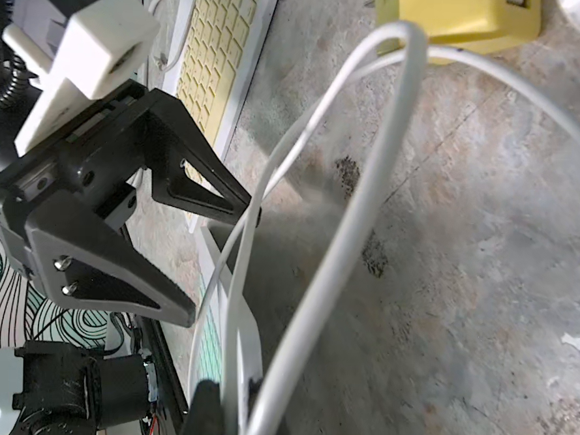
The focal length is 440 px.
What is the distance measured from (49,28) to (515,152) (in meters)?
0.168

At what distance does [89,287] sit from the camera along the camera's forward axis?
0.221 metres

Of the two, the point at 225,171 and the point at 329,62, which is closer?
the point at 329,62

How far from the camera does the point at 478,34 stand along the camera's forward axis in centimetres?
13.2

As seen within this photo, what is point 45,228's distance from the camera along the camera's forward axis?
0.188 m

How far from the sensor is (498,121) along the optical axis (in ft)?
0.497

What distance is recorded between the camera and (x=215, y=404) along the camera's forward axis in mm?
88

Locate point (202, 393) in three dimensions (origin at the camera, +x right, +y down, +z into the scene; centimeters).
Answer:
(-1.8, 3.2, 9.1)

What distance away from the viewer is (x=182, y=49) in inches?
14.98

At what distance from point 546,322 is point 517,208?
0.105 feet

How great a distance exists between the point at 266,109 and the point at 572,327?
18.5cm

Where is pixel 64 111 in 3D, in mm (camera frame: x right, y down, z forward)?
(-107, -47, 191)

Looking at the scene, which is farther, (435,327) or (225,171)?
(225,171)

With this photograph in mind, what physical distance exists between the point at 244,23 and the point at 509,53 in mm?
182

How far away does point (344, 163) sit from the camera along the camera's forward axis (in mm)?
214

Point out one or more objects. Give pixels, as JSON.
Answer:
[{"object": "white cable", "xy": [321, 282]}]

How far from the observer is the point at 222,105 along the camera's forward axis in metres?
0.320

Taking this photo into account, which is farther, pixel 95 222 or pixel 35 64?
pixel 95 222
